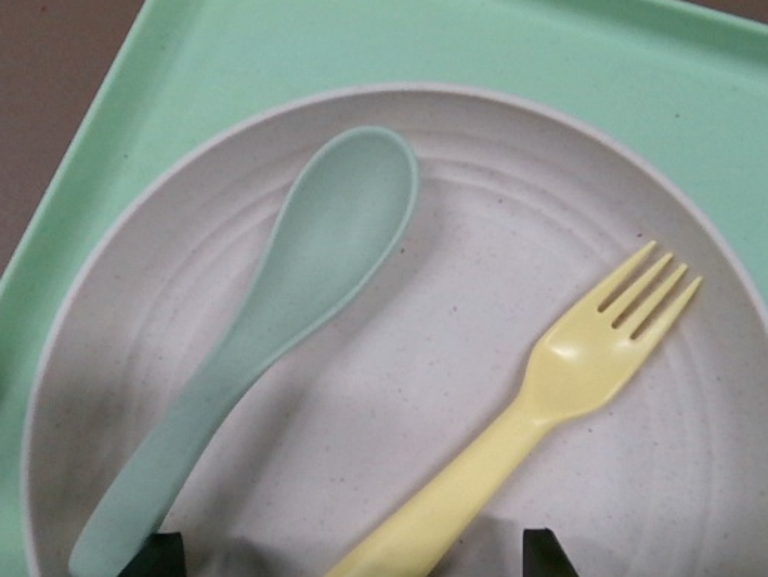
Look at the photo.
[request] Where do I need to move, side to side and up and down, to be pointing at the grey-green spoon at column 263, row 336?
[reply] Left by 1.0 inches, up by 2.3 inches
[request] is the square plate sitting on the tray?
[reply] the plate on the tray is actually round, not square.
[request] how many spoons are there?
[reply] there's one spoon.
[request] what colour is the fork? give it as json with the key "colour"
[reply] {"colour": "pale yellow"}
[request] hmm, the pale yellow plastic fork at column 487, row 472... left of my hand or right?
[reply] Right
